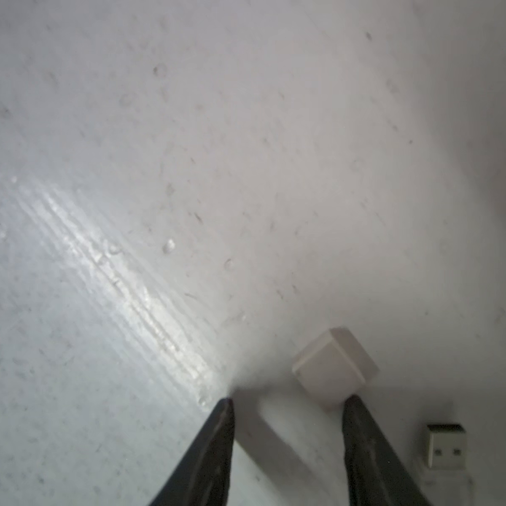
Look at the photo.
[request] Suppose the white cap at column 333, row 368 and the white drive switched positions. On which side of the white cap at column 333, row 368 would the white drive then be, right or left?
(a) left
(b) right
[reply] (a)
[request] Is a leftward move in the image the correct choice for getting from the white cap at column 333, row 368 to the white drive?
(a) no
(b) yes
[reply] (a)
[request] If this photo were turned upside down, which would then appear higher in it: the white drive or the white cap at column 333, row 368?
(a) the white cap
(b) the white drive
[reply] (b)
